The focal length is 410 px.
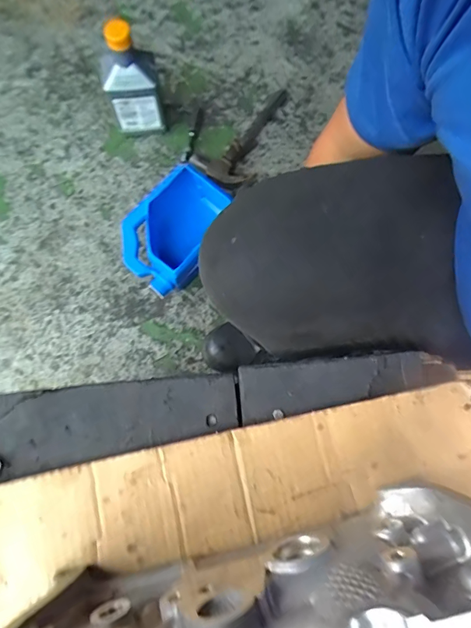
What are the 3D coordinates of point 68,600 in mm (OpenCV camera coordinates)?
(-107, 183, 259)

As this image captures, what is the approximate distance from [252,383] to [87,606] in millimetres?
181

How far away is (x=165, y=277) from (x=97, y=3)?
2.086 ft

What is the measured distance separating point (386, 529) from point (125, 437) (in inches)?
7.52

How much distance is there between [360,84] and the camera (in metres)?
0.344

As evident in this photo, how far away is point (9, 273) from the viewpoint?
2.498 ft

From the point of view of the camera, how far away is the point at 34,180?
0.788 metres

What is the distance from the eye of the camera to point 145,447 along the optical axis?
30.7 centimetres

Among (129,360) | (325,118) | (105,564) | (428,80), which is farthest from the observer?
(325,118)

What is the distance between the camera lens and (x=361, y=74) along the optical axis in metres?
0.336

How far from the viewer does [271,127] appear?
839 millimetres

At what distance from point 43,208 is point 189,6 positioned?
1.836ft

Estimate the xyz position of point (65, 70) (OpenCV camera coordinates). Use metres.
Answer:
(-0.350, -0.502, 0.837)

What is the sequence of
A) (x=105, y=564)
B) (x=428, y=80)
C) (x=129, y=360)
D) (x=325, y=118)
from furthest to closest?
(x=325, y=118), (x=129, y=360), (x=105, y=564), (x=428, y=80)

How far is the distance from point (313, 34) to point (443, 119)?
799 mm

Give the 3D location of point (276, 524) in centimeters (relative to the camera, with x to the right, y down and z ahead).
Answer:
(3.0, 15.4, 29.7)

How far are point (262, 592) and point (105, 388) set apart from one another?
0.178 metres

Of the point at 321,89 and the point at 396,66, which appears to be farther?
the point at 321,89

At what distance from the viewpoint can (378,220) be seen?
0.980ft

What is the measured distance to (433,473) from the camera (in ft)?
0.981

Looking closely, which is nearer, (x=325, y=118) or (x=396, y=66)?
(x=396, y=66)

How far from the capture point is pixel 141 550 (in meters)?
0.290

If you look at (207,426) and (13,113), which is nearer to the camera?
(207,426)
